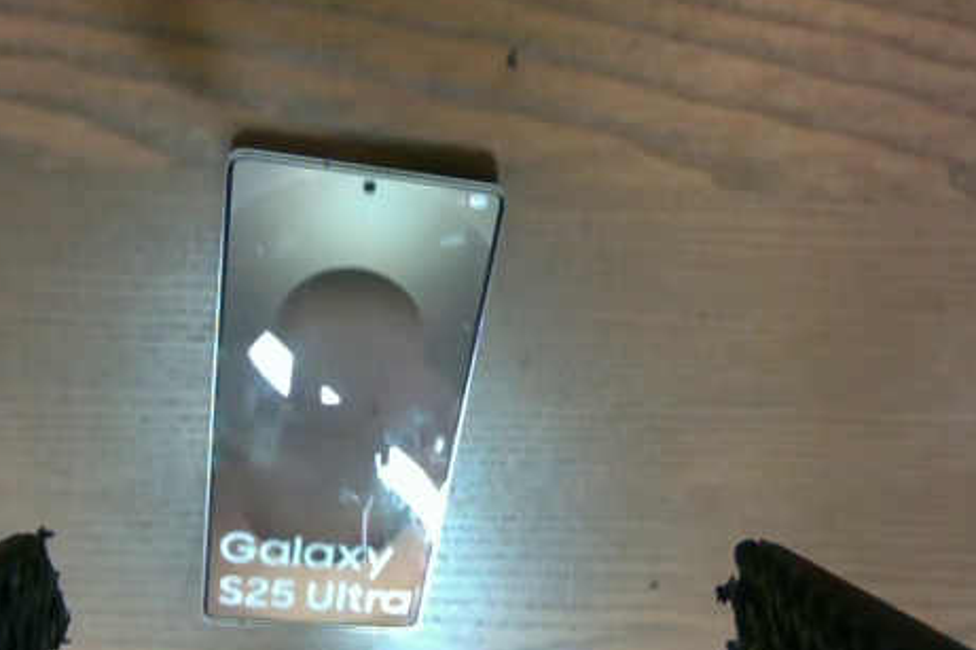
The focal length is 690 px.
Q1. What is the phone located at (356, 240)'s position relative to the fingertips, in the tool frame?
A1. left by 1.5 cm, up by 1.0 cm and forward by 11.8 cm

